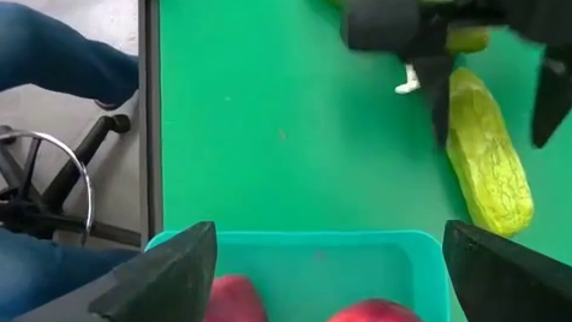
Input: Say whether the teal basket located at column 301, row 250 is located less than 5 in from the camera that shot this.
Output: no
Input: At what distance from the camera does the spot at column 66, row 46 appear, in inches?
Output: ~29.3 in
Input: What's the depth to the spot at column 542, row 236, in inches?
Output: ~10.6 in
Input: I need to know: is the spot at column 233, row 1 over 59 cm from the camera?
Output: no
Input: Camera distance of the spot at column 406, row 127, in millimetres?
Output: ~305 mm
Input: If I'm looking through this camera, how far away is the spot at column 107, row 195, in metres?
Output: ~1.283 m
